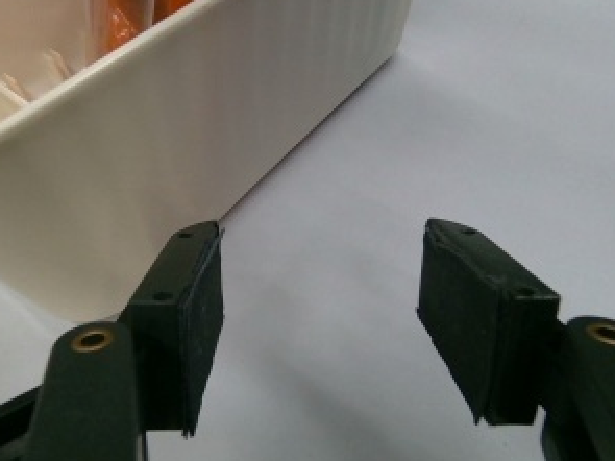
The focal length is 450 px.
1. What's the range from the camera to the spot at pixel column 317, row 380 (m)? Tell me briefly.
Close to 0.144 metres.
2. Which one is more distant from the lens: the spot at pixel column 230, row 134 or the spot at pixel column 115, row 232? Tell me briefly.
The spot at pixel column 230, row 134, I'd say.
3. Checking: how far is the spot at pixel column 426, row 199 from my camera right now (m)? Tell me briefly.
0.188 metres.
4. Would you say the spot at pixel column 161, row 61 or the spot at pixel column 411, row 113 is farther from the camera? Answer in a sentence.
The spot at pixel column 411, row 113, it's more distant.
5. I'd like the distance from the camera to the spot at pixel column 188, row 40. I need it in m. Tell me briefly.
Estimated at 0.106 metres.
